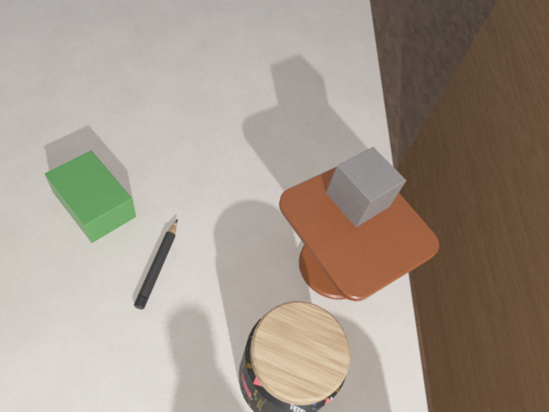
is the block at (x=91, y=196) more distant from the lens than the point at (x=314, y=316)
Yes.
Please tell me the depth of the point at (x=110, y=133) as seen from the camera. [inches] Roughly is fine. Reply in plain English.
Looks like 22 inches.
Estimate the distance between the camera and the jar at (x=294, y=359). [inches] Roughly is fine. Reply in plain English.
Depth: 14 inches.
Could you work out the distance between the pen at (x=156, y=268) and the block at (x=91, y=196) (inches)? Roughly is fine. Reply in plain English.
Around 4 inches.
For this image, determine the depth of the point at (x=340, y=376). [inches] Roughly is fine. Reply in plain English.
Estimated at 14 inches.
